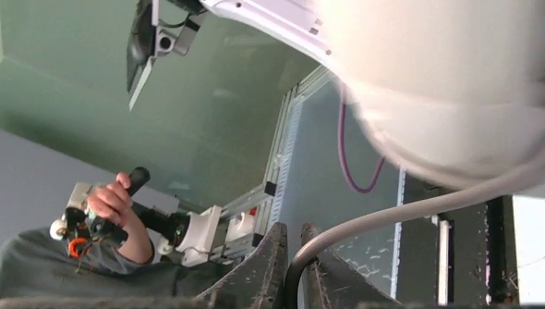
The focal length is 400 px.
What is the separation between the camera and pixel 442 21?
0.201 ft

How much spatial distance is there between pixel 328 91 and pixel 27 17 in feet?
4.06

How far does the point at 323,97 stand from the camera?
2.865 ft

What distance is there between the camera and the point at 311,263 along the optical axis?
0.10 m

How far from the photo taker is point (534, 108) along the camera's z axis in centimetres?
6.8

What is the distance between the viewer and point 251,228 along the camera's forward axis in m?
0.90

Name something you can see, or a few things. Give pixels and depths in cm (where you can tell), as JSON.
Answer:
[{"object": "grey cable", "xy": [363, 224]}, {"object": "white earcup", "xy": [455, 67], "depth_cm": 6.5}]

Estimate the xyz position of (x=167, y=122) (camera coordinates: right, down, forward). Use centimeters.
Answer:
(-46.1, -13.8, 180.3)

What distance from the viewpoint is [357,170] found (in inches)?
25.27

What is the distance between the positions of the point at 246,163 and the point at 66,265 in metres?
1.05

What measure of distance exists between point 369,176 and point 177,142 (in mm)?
1430

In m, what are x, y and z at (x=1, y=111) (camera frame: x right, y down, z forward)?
(-1.202, -0.188, 1.841)

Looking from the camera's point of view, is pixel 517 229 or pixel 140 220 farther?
pixel 140 220

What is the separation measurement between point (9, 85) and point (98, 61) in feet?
1.46

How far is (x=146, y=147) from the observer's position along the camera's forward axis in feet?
6.36

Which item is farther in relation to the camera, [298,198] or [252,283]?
[298,198]

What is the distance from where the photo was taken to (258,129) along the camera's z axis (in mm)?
1776

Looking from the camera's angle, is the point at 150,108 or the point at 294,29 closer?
the point at 294,29
